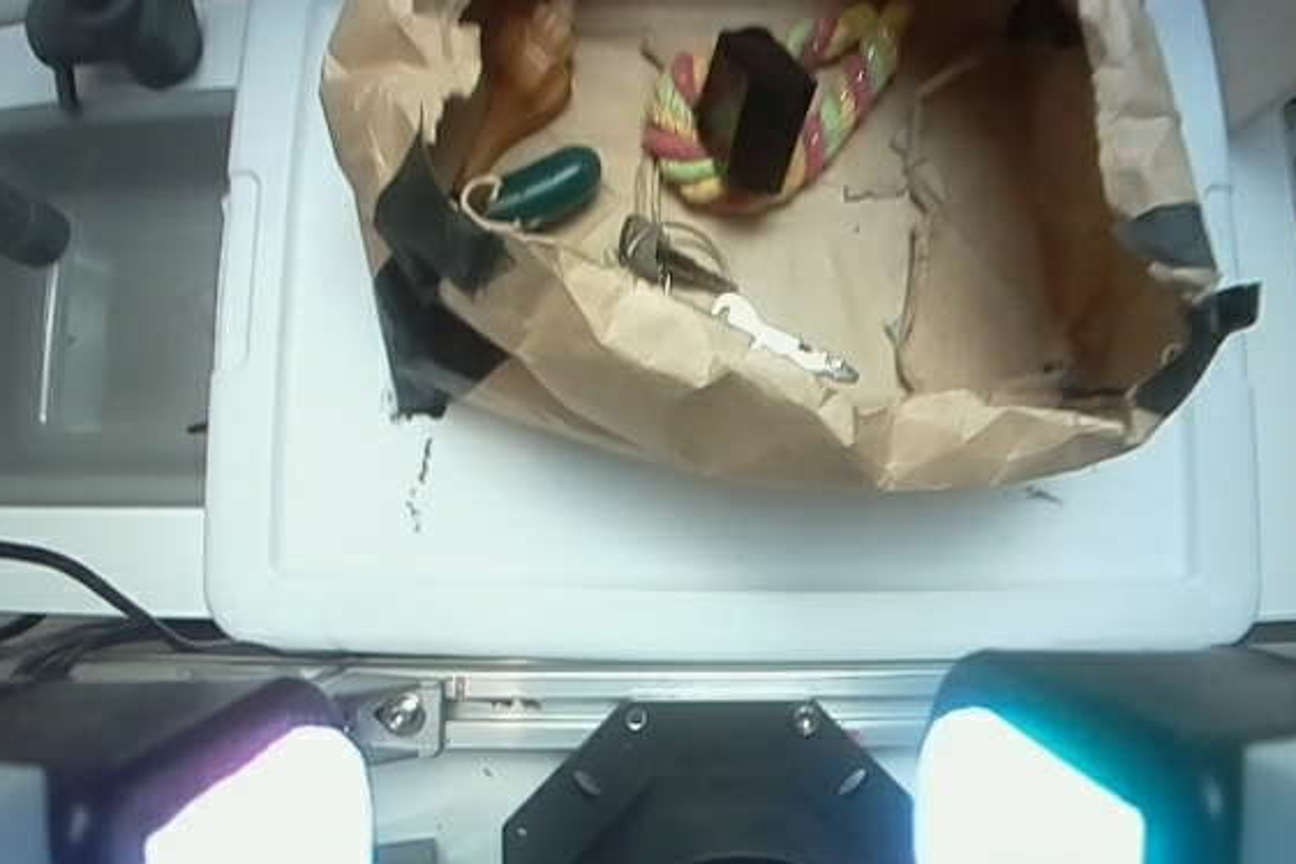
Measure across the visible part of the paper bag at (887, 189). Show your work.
True span ~ 23.5 cm
Opposite edges: (354, 189), (1193, 189)
Apparent span = 1193 - 354 = 839 px
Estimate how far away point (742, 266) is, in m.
0.29
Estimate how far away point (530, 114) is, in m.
0.29
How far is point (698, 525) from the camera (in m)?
0.29
